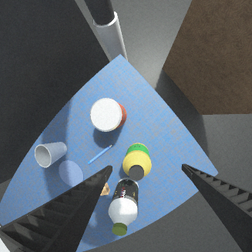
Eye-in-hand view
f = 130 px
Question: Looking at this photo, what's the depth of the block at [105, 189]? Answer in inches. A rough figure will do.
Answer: roughly 15 inches

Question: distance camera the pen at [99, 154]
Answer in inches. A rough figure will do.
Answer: roughly 16 inches

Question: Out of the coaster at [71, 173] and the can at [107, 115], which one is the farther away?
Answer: the coaster

